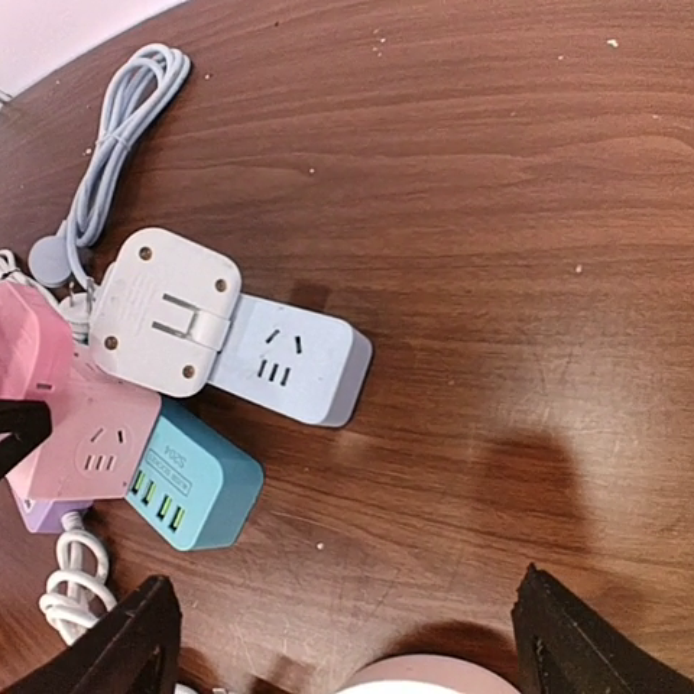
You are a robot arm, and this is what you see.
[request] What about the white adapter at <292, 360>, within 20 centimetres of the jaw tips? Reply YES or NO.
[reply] YES
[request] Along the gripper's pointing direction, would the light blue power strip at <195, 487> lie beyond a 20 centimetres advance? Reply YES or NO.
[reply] NO
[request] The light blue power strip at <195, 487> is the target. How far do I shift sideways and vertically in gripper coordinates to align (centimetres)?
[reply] 6.5 centimetres to the left / 5.3 centimetres down
